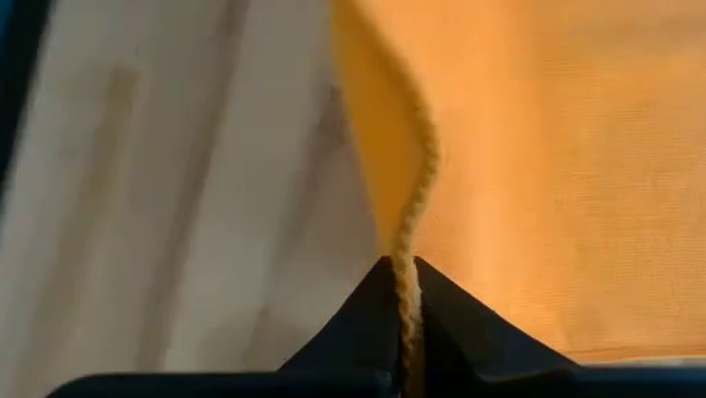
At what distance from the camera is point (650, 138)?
0.593ft

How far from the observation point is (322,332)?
7.0 centimetres

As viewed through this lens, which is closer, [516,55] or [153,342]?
[516,55]

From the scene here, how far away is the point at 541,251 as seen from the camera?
0.183m

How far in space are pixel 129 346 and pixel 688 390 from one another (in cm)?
22.6

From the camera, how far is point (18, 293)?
217 mm

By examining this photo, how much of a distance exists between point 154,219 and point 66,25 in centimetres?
10.5

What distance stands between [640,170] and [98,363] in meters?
0.253

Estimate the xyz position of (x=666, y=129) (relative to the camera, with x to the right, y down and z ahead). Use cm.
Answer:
(12.7, -2.8, 18.0)

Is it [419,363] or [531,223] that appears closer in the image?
[419,363]

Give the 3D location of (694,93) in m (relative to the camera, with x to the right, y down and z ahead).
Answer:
(0.138, -0.043, 0.180)

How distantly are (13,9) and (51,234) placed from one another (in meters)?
0.110

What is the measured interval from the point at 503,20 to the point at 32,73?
0.725ft

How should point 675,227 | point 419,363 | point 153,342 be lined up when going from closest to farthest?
point 419,363 < point 675,227 < point 153,342

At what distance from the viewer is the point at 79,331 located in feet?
0.702

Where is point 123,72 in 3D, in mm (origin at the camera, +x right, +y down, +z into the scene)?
(-109, -60, 217)

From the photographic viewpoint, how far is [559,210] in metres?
0.183

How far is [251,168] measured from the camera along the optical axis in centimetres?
21.0

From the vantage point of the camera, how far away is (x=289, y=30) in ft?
0.690

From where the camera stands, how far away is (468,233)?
18.1cm

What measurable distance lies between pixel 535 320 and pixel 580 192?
5.5cm

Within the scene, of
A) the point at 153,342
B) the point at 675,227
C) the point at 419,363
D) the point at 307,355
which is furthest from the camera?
the point at 153,342

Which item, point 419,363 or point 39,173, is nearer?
point 419,363
